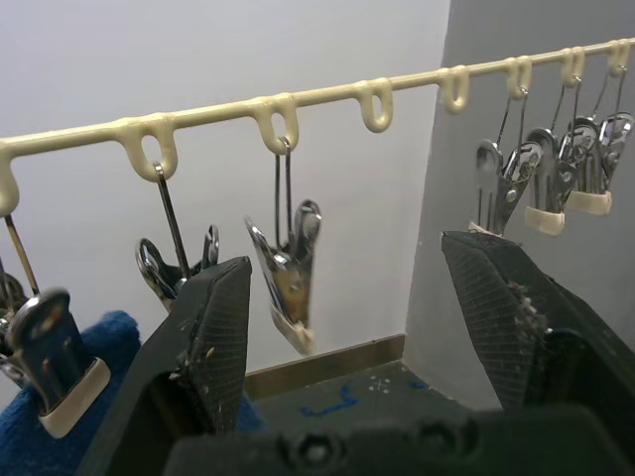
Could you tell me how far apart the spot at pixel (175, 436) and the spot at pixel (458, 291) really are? 7.1 centimetres.
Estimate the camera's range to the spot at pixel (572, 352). 6.3 centimetres.
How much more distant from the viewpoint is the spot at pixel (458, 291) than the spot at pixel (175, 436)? 3.3 centimetres.
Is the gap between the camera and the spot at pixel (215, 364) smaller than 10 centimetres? Yes.
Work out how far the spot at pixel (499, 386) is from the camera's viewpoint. 7.7 centimetres.
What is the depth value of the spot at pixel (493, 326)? 7.7 centimetres.
